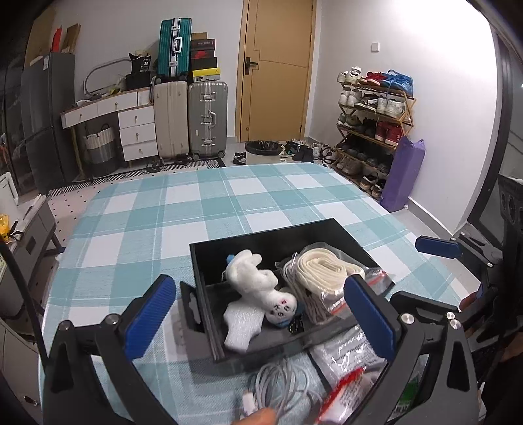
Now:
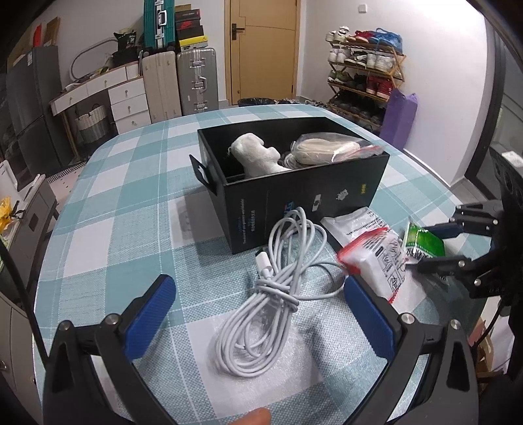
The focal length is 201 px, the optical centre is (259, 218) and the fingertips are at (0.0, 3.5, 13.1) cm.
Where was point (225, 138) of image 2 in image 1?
[221, 253]
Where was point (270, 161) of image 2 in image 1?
[266, 290]
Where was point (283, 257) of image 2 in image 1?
[268, 392]
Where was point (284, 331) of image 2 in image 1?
out of view
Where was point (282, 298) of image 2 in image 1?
out of view
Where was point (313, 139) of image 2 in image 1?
[316, 254]
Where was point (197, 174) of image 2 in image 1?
[187, 309]
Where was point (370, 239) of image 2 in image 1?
[347, 388]
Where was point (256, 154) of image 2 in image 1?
[251, 285]
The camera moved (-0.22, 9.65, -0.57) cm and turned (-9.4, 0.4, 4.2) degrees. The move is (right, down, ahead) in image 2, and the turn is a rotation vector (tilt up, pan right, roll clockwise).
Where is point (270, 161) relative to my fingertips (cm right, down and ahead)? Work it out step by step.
Match in image 1: (266, 290)
Lens distortion: small
Corrected for the turn = (266, 290) rotated by (9.4, -0.4, -4.2) degrees = (268, 254)
Shift in y = 254 - 161 = 93 px
Pixels from centre = 254 - 218 = 36 px
Depth = (focal length * move down - pixels from centre * move ahead) / shift = (201 * 9.65 - 36 * (-0.57)) / 93 = (1939.65 - (-20.52)) / 93 = 1960.17 / 93 = 21.1 cm
Right of the camera = (x - centre x) * depth / focal length = (270 - 259) * 21.1 / 201 = 1.2 cm
Down from the camera = (y - centre y) * depth / focal length = (161 - 218) * 21.1 / 201 = -6.0 cm
Offset = (right, down, depth) - fingertips = (1.2, -6.0, 21.1) - (0.0, 3.5, 13.1) = (1.2, -9.5, 8.0) cm
Is that point where the fingertips would close? no
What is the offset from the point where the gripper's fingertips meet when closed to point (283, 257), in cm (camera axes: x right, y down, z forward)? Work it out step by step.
Match in image 1: (268, 392)
Lens distortion: too large to triangulate
Estimated depth ~ 15.0 cm
Right of the camera = (x - centre x) * depth / focal length = (283 - 259) * 15.0 / 201 = 1.8 cm
Down from the camera = (y - centre y) * depth / focal length = (257 - 218) * 15.0 / 201 = 2.9 cm
Offset = (right, down, depth) - fingertips = (1.8, 2.9, 15.0) - (0.0, 3.5, 13.1) = (1.8, -0.6, 1.9) cm
Is that point where the fingertips would close? no
